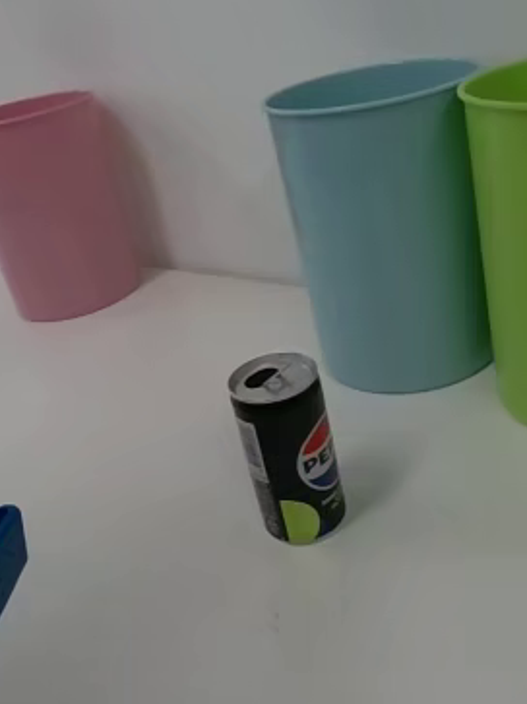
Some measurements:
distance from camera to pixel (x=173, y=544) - 48.8 centimeters
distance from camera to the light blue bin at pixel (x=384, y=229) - 51.5 centimeters
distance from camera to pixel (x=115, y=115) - 85.1 centimeters
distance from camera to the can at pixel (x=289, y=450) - 42.9 centimeters
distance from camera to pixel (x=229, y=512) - 50.3 centimeters
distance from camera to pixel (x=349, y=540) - 45.7 centimeters
